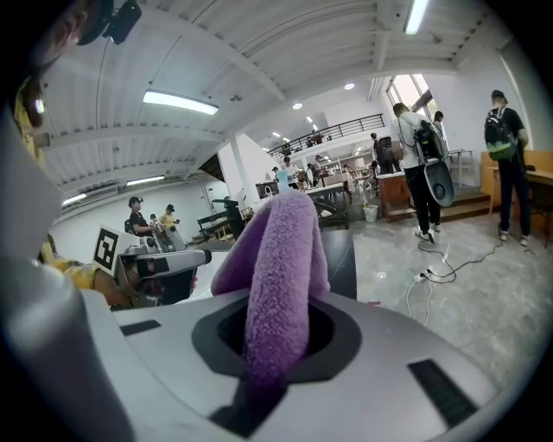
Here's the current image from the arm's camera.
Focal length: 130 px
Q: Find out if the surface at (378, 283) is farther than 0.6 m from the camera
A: Yes
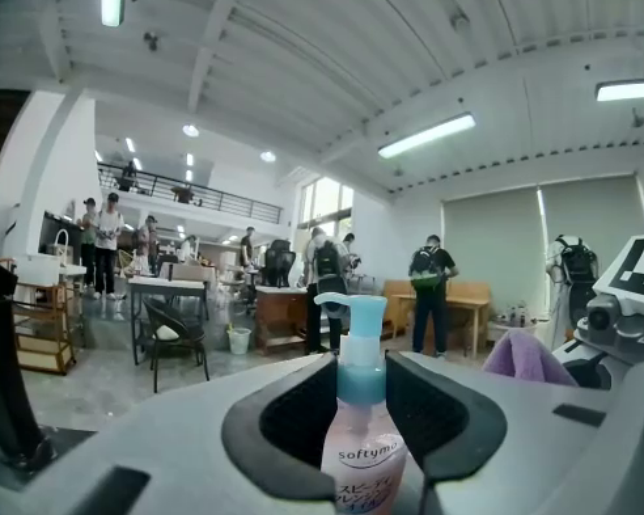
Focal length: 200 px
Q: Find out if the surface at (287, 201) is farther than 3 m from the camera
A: Yes
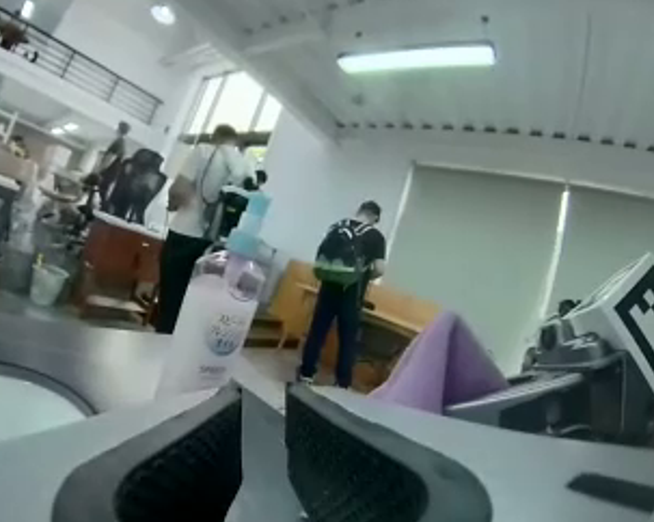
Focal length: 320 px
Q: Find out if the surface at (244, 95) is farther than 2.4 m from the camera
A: Yes
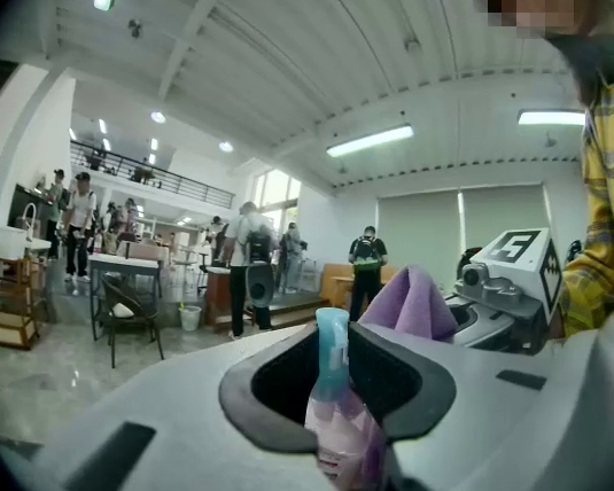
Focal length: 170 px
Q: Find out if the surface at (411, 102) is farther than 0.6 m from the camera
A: Yes
